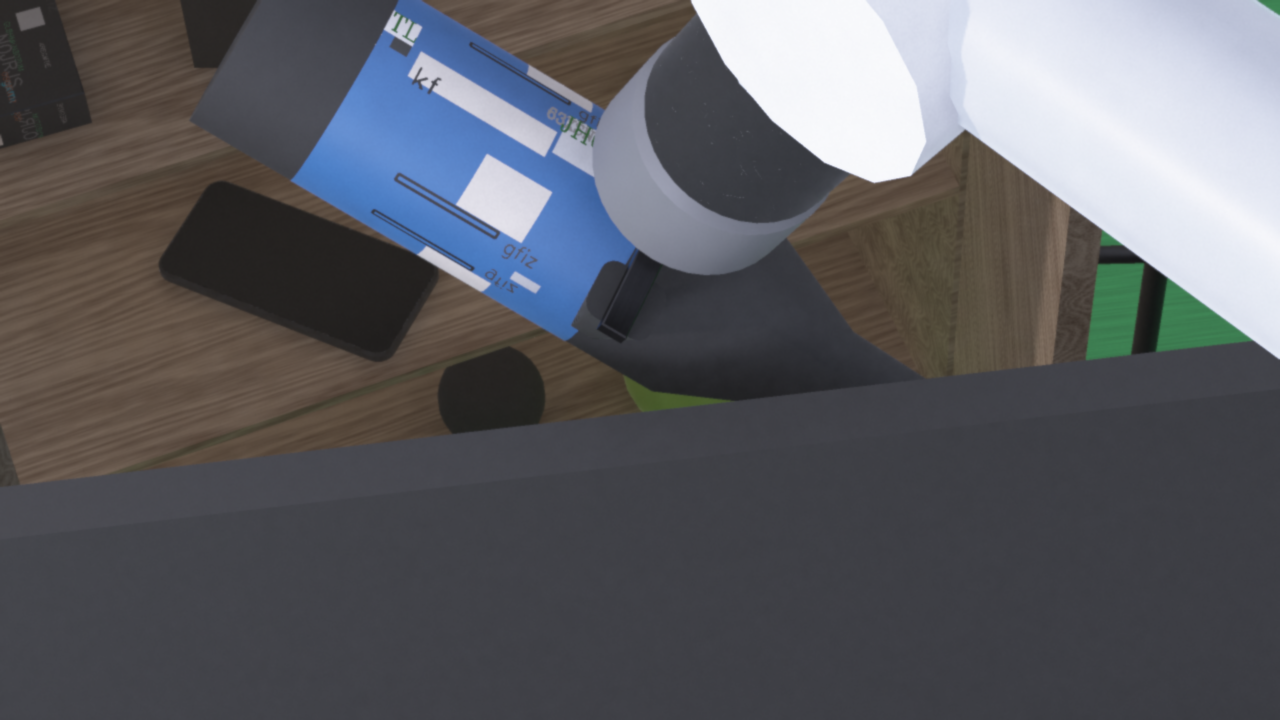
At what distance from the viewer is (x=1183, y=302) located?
2.417 m

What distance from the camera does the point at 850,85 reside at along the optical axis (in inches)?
41.94

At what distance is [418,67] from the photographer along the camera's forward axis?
127.7 cm

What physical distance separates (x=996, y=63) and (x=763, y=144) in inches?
5.50

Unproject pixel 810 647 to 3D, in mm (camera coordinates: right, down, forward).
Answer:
(62, 104, 1374)

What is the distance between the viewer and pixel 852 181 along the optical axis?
216.0cm

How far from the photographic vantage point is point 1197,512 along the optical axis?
1.325 metres

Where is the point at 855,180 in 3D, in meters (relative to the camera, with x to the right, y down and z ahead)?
(0.123, -0.102, 2.161)

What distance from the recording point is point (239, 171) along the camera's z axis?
2.177m

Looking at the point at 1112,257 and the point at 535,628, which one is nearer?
the point at 535,628

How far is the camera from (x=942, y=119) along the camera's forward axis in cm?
105.3

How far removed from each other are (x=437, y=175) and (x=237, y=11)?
608 mm

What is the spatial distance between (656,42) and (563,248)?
0.945 metres

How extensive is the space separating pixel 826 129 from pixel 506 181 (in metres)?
0.211

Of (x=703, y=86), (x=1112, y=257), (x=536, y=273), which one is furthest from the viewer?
(x=1112, y=257)

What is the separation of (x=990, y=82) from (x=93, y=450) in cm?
112.4

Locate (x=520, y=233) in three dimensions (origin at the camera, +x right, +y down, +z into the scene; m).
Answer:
(-0.040, -0.043, 1.284)

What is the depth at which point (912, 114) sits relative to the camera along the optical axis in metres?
1.049

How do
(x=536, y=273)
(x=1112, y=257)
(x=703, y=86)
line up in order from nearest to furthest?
(x=703, y=86) → (x=536, y=273) → (x=1112, y=257)

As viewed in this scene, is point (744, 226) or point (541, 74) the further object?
point (541, 74)

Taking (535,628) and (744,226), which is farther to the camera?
(535,628)

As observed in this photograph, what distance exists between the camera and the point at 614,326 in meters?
1.235

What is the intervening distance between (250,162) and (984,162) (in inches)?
17.38
